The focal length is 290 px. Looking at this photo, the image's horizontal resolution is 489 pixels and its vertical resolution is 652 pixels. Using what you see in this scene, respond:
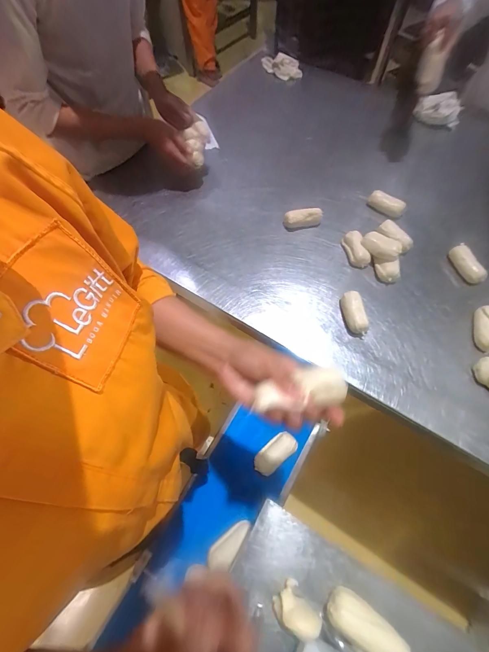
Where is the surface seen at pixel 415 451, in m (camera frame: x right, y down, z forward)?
(0.675, 0.494, 1.132)

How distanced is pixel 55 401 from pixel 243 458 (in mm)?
469

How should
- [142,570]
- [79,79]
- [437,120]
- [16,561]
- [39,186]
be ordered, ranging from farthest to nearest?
[437,120] → [79,79] → [142,570] → [39,186] → [16,561]

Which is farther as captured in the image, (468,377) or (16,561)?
(468,377)

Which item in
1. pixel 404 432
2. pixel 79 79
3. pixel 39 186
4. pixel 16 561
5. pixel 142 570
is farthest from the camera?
pixel 404 432

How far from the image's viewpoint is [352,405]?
4.072 feet

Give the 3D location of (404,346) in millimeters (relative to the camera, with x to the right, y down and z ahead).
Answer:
(313, 40, 564)

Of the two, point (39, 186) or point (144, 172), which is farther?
point (144, 172)

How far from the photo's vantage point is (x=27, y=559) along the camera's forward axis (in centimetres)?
16.1

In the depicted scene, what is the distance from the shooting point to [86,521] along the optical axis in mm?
187

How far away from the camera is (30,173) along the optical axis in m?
0.18

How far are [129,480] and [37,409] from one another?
0.295 ft

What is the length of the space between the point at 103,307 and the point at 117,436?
0.09 m

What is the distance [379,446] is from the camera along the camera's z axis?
4.013 ft

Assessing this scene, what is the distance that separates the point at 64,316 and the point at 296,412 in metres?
0.22

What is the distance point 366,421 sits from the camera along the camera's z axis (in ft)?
4.02

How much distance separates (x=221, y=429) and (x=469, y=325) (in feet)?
1.76

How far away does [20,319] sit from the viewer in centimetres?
16.5

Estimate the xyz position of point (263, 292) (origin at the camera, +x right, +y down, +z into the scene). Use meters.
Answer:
(0.042, -0.074, 0.630)

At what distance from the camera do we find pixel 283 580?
35.5 centimetres

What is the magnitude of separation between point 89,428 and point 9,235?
0.424 ft

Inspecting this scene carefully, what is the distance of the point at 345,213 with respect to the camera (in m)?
0.75
